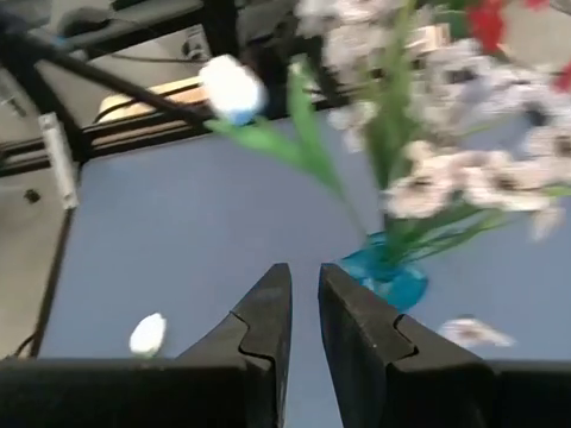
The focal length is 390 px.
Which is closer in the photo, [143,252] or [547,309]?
[547,309]

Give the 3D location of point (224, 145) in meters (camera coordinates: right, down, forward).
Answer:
(-0.105, -0.117, 0.651)

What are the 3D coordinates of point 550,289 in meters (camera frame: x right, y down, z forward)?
(0.296, 0.085, 0.438)

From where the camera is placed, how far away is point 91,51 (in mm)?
828

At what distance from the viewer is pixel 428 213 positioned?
23.4cm

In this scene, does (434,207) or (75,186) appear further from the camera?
(75,186)

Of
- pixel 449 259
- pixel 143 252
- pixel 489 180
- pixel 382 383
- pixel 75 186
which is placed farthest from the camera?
pixel 75 186

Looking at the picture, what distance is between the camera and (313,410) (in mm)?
397

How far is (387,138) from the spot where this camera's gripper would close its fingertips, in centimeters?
17.6

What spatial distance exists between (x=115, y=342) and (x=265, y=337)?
1.560 feet

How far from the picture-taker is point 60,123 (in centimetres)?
60.8

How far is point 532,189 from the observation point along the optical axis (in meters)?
0.20

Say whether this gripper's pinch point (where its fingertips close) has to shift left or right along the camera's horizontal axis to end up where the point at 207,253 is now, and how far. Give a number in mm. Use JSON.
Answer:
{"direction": "left", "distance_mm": 114}

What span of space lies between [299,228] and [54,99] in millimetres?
430

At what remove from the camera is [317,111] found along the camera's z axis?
26.24 inches

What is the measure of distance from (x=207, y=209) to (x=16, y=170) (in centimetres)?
39.7

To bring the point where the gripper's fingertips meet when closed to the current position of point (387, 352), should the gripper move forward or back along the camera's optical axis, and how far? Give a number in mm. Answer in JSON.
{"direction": "back", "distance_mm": 48}

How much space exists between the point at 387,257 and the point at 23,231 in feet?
6.24

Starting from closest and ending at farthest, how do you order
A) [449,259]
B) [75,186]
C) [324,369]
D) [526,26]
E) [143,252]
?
[324,369], [449,259], [143,252], [75,186], [526,26]

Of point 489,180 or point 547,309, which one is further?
point 547,309

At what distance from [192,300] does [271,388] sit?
17.81 inches

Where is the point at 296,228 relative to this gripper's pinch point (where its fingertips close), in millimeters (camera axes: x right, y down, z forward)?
(9, 2, 422)

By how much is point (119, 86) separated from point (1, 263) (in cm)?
150.1

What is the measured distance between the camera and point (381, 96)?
0.25 meters

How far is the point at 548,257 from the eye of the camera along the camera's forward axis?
460mm

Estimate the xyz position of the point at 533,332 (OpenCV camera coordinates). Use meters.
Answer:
(0.263, 0.126, 0.414)

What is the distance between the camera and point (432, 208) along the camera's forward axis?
23.1cm
